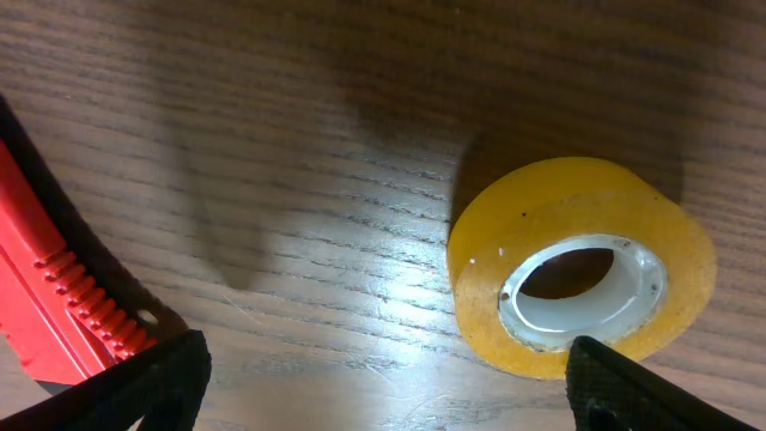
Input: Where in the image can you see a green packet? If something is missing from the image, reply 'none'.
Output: none
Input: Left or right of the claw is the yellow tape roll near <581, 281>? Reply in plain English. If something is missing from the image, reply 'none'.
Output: Right, I think.
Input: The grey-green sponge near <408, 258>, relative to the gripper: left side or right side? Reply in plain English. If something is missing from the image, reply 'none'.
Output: none
